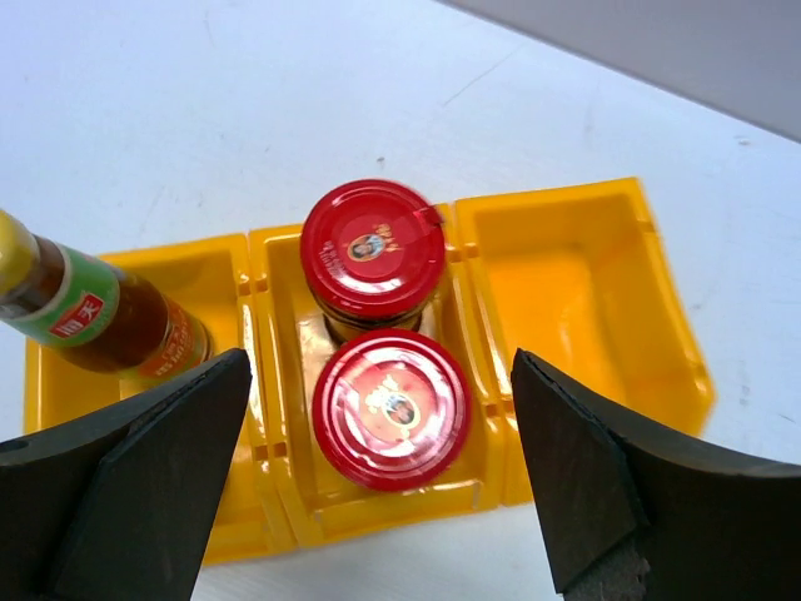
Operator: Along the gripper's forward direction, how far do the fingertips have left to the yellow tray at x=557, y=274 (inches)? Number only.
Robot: 6.6
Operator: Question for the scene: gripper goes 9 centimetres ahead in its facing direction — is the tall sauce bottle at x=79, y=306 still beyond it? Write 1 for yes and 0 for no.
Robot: 0
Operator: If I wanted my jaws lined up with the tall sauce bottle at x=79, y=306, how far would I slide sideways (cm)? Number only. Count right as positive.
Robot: -12.1
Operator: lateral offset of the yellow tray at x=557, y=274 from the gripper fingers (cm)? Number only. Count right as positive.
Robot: 12.1
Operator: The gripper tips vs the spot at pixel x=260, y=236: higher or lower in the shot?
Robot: lower
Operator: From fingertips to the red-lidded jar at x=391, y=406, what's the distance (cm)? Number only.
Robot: 5.5
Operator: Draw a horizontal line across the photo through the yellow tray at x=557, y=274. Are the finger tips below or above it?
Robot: below
